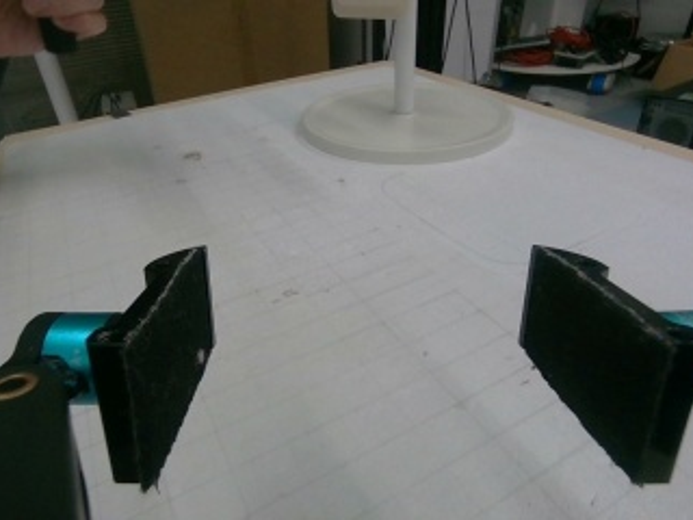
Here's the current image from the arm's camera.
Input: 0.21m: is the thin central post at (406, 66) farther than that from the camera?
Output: Yep
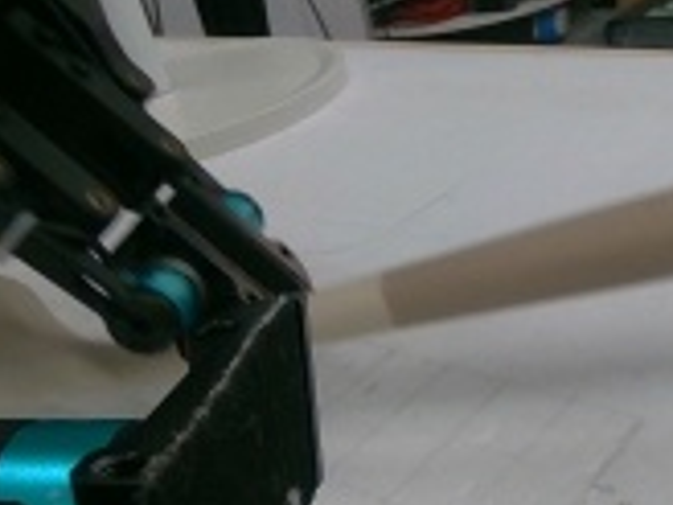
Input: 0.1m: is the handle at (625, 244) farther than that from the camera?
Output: Yep
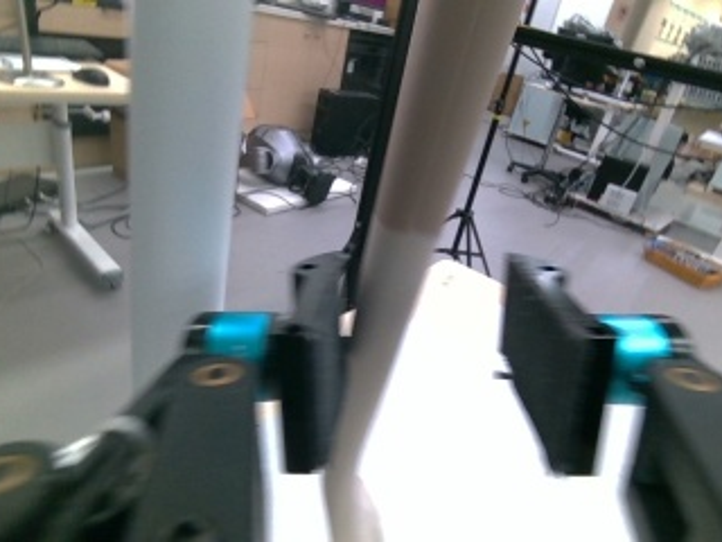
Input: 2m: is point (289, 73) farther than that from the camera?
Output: Yep
